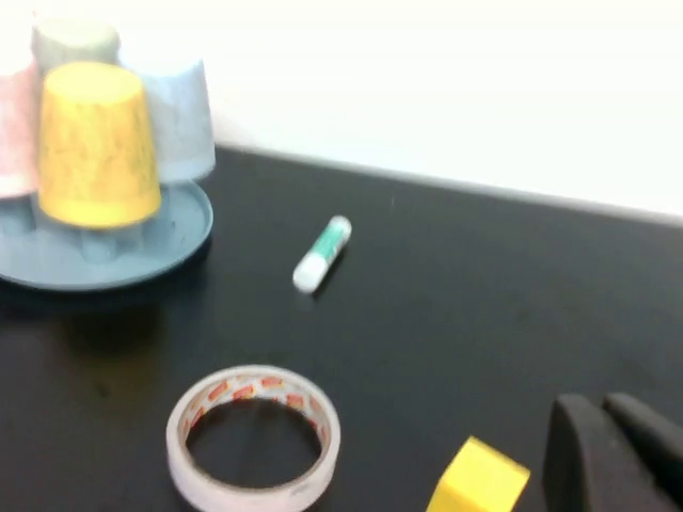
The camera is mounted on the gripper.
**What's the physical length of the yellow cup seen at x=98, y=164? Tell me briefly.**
Best guess, 10.1 cm.

